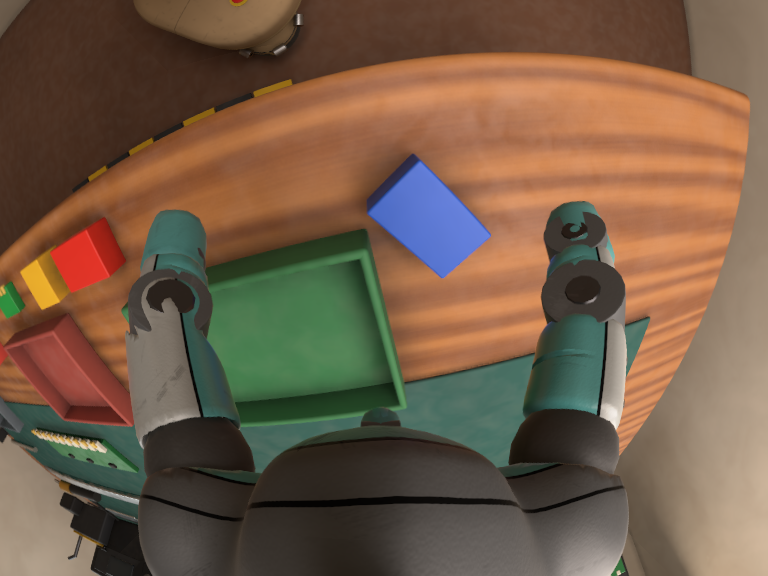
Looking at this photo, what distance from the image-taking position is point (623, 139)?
22.8 centimetres

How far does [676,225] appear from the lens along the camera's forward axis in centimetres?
28.0

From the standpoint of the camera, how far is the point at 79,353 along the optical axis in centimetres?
29.7

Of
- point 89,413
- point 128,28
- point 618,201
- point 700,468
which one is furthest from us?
point 700,468

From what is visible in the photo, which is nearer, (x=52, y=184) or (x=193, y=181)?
(x=193, y=181)

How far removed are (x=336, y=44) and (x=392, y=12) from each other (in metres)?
0.192

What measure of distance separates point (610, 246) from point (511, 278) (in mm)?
234

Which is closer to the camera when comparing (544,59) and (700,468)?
(544,59)

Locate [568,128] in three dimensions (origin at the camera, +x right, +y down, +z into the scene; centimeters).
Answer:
(16.2, -14.0, 22.5)

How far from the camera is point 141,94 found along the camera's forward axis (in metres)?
0.720

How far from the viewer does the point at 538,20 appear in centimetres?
68.5

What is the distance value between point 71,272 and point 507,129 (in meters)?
0.450

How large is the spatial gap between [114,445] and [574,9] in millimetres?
1789

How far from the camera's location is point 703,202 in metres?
0.262

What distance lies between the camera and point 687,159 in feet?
0.764

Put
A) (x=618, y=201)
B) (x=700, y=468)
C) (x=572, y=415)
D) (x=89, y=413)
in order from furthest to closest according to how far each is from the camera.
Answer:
(x=700, y=468) → (x=89, y=413) → (x=618, y=201) → (x=572, y=415)

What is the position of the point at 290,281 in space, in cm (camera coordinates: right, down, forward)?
(-8.5, -0.6, 28.5)

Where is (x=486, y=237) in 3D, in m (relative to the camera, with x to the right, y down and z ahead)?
(0.081, -0.040, 0.243)

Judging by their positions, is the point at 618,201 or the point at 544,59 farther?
the point at 618,201

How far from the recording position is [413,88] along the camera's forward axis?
0.209 meters

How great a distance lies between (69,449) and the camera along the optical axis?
50.7 centimetres

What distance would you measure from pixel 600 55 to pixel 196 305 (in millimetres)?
1320

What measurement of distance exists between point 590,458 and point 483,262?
26.3cm
